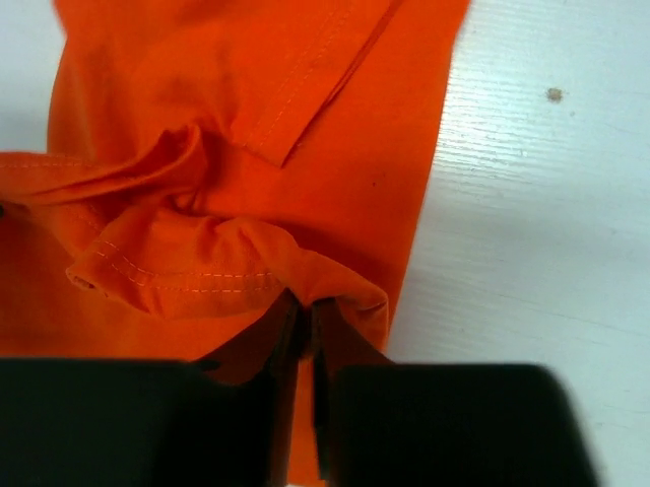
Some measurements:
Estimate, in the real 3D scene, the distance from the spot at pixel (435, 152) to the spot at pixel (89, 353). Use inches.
Close to 8.4 inches.
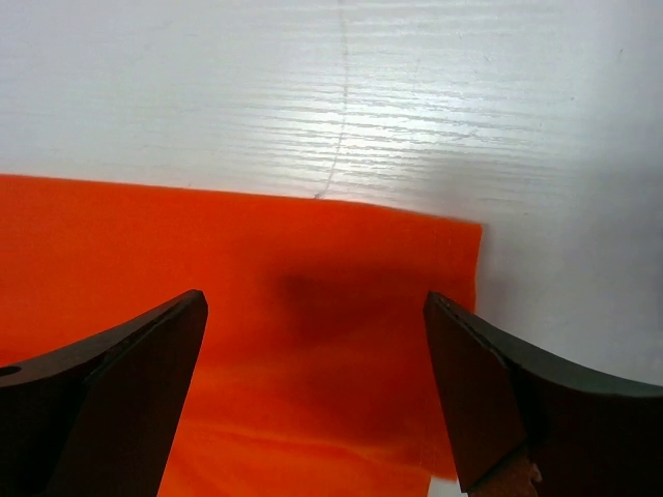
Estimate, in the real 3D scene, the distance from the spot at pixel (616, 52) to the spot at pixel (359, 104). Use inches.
Close to 3.8 inches.
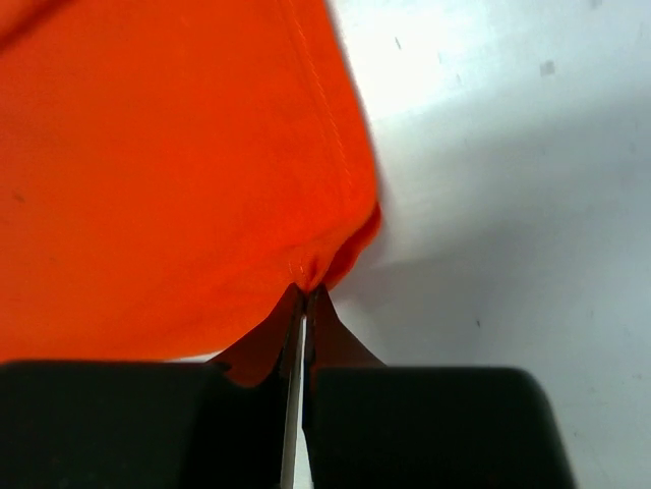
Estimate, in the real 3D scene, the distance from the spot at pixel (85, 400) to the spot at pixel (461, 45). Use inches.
Close to 5.8 inches.
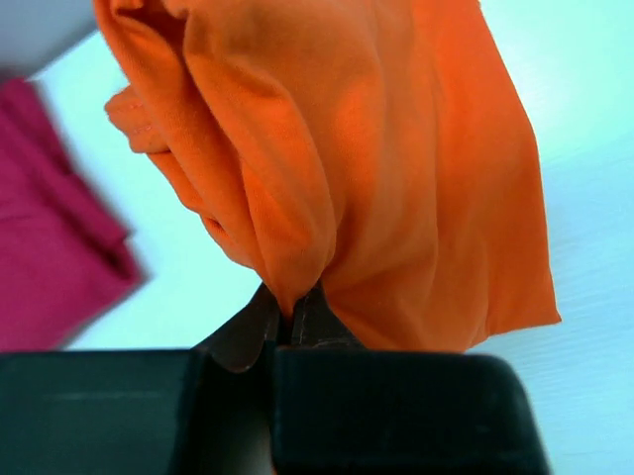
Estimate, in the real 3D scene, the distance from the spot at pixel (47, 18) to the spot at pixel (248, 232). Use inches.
Close to 10.8 inches.
